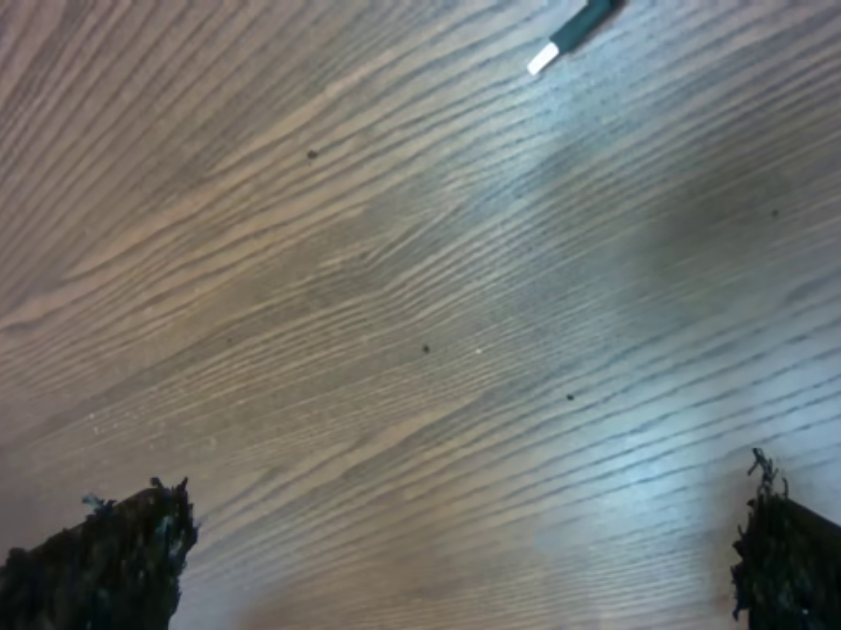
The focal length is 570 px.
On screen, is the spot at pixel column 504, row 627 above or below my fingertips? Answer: Below
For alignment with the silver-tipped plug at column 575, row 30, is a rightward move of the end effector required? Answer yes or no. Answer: Yes
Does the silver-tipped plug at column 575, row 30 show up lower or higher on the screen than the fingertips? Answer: Higher
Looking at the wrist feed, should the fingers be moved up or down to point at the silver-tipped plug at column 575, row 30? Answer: Up
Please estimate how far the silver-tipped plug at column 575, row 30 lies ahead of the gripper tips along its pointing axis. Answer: 17.0 centimetres
